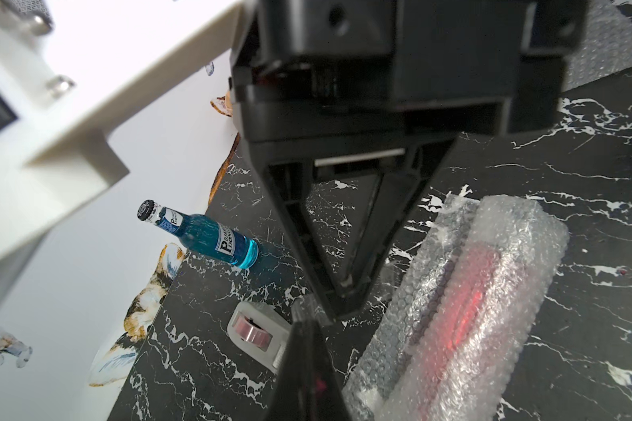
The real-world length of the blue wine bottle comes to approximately 20.9 centimetres.
